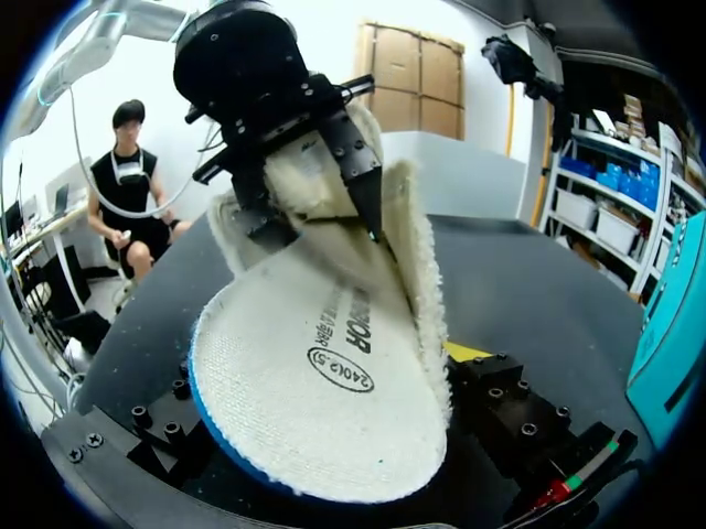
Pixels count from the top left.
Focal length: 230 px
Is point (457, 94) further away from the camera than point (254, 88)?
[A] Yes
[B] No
A
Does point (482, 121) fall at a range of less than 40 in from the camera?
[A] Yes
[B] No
B
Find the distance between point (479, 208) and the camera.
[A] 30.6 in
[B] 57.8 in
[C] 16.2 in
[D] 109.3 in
C
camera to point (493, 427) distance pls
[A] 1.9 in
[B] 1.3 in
A
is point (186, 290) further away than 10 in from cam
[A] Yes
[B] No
B
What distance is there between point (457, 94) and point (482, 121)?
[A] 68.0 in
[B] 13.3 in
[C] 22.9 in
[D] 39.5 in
B
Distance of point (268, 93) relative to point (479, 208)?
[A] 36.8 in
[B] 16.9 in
B
